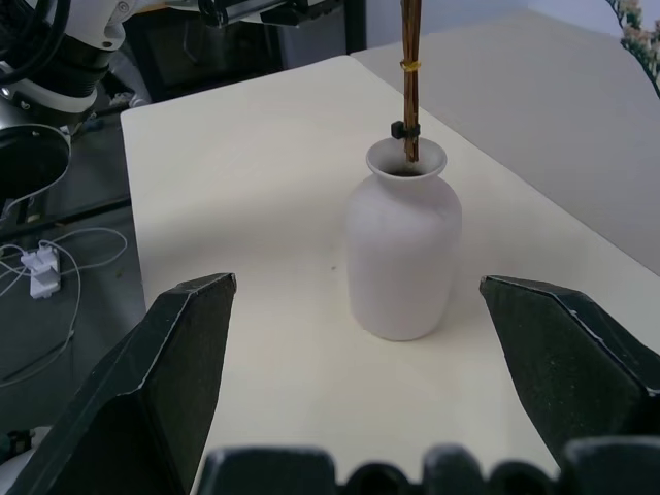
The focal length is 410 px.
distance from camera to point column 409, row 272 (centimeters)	25.7
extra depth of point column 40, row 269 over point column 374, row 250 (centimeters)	114.1
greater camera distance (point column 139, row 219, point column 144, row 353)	point column 139, row 219
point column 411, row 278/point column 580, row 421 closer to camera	point column 580, row 421
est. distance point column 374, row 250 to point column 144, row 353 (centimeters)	20.2
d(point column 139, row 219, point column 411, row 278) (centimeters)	31.3
